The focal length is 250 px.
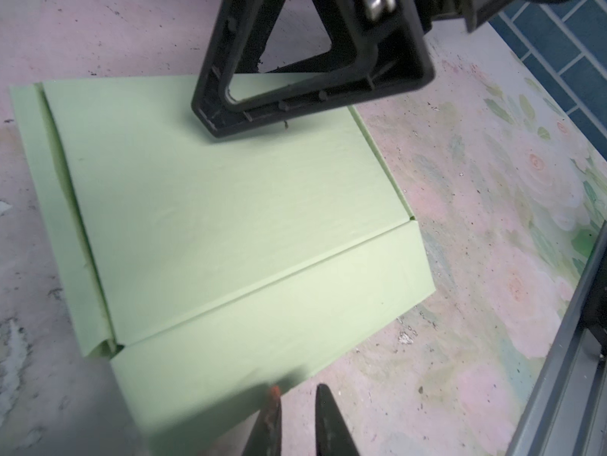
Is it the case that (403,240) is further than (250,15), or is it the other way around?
(403,240)

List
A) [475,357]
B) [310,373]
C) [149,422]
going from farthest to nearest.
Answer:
[475,357]
[310,373]
[149,422]

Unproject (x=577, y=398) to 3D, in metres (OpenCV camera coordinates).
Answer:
(0.220, 0.127, 0.201)

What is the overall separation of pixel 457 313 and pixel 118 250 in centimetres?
21.3

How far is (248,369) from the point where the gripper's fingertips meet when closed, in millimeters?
19

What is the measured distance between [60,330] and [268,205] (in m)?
0.101

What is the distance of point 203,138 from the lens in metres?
0.116

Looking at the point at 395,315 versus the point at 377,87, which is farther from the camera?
the point at 395,315

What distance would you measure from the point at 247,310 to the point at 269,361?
2.1 cm

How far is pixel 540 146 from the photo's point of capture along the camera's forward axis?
1.205 feet

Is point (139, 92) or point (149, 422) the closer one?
point (149, 422)

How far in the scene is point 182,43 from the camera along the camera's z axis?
7.70 inches

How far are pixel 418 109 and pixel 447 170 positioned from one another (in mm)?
71

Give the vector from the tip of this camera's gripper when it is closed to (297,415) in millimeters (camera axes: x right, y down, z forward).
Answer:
(0, 29, 32)

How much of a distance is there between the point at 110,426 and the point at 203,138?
118 mm

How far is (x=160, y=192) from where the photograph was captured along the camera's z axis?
3.93 inches

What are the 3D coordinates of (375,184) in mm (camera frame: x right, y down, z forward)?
(40, -22, 144)

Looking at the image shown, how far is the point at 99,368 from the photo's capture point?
0.334 feet

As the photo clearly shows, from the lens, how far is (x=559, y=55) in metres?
0.493

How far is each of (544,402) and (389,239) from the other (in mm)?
188

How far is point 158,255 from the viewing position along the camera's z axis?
9.0 centimetres

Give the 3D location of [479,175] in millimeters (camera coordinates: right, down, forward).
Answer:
(184, -50, 277)

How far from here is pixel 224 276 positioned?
9.5cm

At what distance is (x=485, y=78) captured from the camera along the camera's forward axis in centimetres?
38.7

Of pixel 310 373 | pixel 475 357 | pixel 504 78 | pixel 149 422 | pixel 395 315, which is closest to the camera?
pixel 149 422

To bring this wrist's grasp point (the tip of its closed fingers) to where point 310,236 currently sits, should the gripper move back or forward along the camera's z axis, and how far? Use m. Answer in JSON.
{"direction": "forward", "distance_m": 0.026}

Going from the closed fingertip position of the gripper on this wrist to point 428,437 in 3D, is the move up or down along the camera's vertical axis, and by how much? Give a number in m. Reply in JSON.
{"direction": "down", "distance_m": 0.055}
